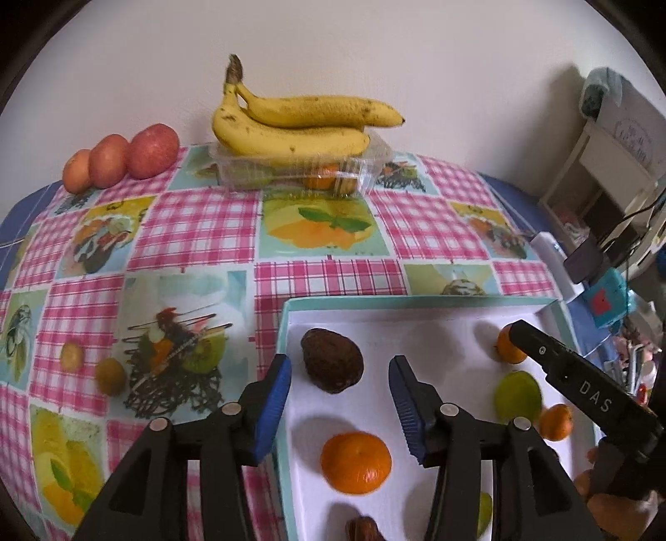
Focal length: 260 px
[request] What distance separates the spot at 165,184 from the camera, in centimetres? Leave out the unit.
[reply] 24.5
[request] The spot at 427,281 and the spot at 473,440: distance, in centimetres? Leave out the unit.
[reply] 17.4
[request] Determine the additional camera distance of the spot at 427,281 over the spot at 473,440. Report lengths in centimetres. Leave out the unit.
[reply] 16.0
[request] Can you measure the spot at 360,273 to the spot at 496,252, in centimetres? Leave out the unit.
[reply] 18.4
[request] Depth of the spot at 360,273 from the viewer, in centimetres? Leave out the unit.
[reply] 20.7
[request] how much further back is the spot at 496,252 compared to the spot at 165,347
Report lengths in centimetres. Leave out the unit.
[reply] 11.1
